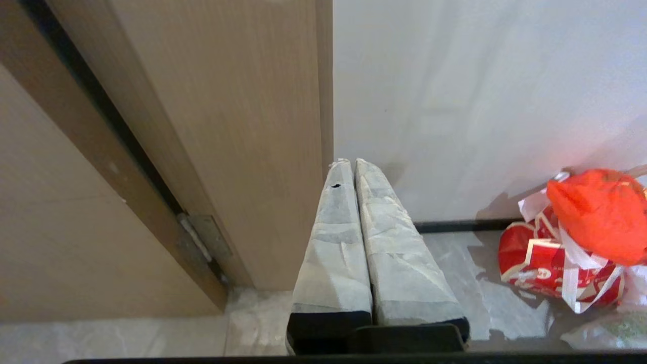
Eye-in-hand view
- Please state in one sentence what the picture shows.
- The picture shows a taped two-fingered gripper in front of a wooden door frame and a white wall, with red and orange bagged items on the right.
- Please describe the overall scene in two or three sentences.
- The view looks down past a pair of closed gripper fingers wrapped in pale, wrinkled tape, with black parts at their base. On the left are a wooden door and its frame, joined by a metal hinge, and next to them is a plain white wall with a dark baseboard. At the right, a red-and-white printed item and a bright orange-red item rest together above a pale tiled floor.
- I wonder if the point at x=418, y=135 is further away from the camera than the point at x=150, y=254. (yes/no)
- Yes
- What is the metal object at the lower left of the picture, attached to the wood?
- A door hinge.
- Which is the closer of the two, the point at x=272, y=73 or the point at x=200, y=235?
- The point at x=272, y=73
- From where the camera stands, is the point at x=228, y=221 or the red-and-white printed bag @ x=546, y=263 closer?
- The point at x=228, y=221
